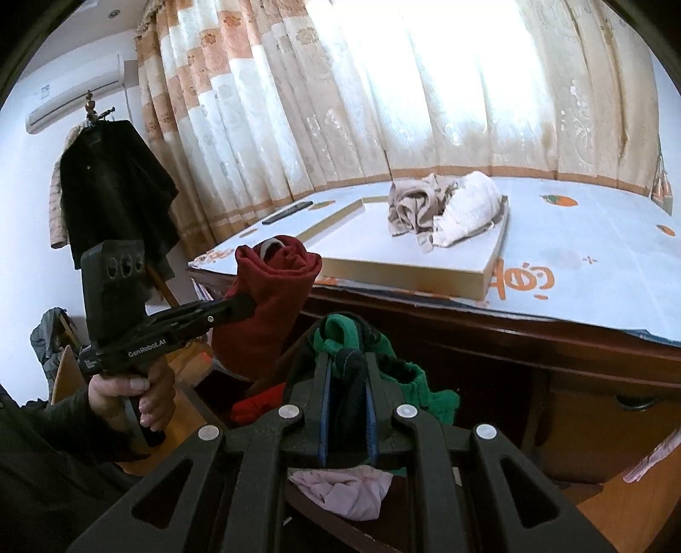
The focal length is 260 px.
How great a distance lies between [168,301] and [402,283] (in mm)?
1523

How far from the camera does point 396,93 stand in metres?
0.555

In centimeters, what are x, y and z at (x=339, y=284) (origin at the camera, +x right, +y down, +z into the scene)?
(-0.5, -1.0, 29.4)

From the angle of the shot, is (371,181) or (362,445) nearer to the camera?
(362,445)

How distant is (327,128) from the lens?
29.21 inches

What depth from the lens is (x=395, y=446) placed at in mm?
67

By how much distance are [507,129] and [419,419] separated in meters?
0.706

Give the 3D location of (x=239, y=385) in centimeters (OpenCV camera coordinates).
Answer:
(-15.8, 14.1, 36.0)

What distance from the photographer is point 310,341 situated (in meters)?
0.127

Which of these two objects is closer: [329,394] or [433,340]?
[329,394]

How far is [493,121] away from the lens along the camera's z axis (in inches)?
18.39

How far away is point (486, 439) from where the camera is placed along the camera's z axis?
0.199 feet

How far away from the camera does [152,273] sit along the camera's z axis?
1175 millimetres

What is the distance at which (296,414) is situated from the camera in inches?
3.02

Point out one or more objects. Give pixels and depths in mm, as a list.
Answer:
- tray (404, 272): 244 mm

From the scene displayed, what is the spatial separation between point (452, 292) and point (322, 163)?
0.804m

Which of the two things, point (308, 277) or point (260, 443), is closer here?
point (260, 443)

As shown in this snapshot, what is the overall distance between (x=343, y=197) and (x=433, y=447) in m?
0.750
